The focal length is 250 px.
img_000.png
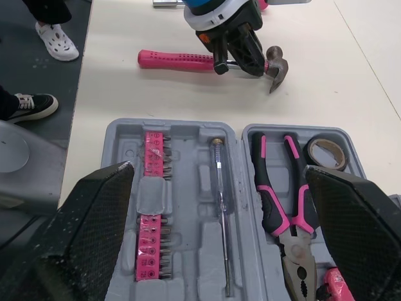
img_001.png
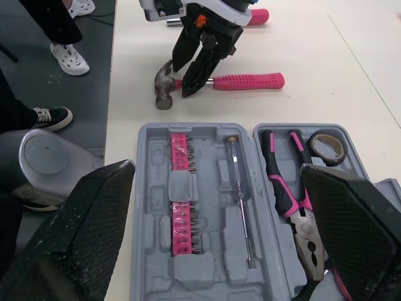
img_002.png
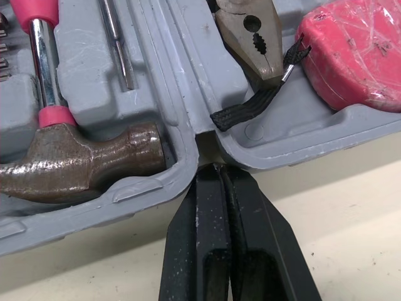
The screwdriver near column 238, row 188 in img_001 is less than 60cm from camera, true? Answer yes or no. Yes.
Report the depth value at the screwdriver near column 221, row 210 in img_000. 21.2cm.
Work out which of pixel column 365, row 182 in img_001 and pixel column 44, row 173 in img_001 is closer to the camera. Pixel column 365, row 182 in img_001.
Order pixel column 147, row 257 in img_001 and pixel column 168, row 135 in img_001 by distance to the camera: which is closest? Pixel column 147, row 257 in img_001.
